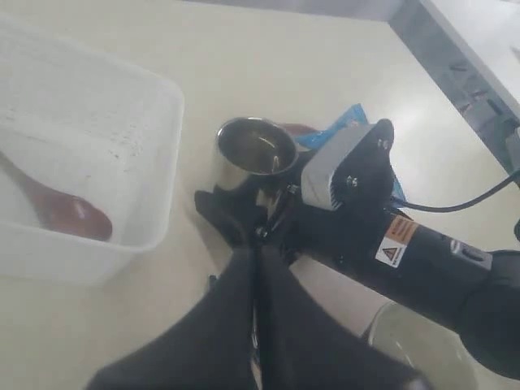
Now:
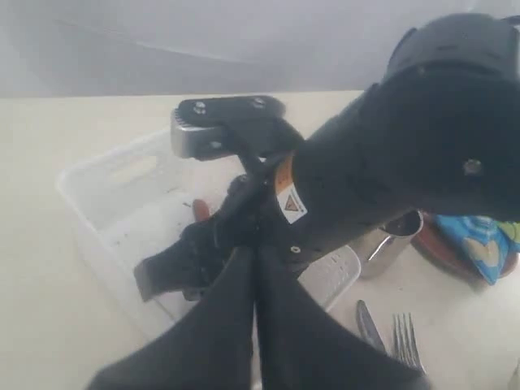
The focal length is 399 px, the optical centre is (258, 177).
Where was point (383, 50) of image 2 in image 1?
out of view
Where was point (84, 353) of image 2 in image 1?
out of view
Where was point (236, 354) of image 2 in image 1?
on the gripper
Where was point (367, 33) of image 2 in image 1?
out of view
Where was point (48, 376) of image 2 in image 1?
out of view
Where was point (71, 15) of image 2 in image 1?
out of view
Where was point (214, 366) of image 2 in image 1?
on the gripper
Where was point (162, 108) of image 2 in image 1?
out of view
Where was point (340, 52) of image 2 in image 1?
out of view
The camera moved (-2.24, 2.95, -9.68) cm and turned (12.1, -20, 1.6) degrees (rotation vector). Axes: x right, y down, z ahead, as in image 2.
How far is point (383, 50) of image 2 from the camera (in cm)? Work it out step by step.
Match in image 1: out of view, so can't triangulate
Depth by eye ≈ 101.4 cm
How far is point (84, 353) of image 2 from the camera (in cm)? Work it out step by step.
Match in image 1: out of view, so can't triangulate
Depth by eye ≈ 32.9 cm
